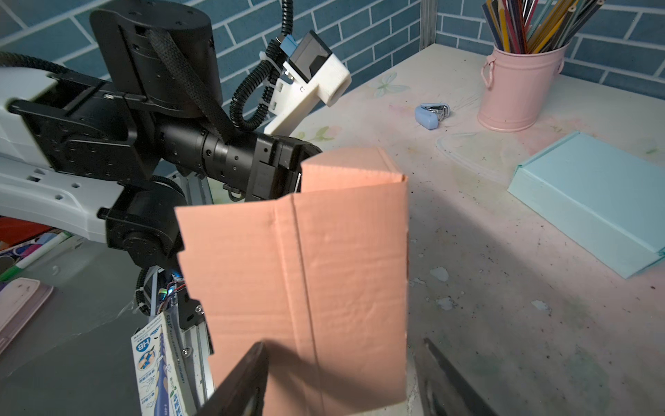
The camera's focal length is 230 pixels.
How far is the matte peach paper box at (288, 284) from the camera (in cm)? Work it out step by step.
Physical span ~ 8.1 cm
Edge pixels: (188, 290), (407, 278)
Span in pixels = sqrt((407 - 188)**2 + (290 - 278)**2) = 219 px
Distance from the camera = focal length * physical span / span in pixels = 230 * 8.1 / 219 = 8.5 cm
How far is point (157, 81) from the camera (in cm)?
16.8
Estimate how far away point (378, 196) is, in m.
0.077
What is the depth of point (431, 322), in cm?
26.9
